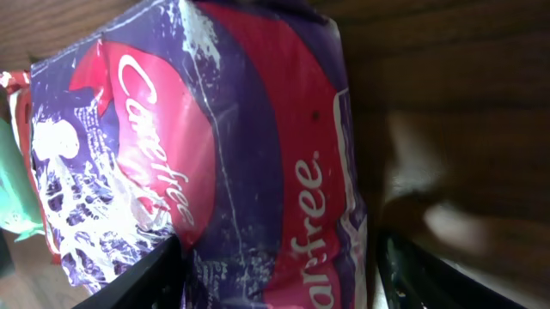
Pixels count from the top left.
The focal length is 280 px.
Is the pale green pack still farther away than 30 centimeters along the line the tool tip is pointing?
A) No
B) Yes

A)

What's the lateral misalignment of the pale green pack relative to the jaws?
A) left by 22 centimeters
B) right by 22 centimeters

A)

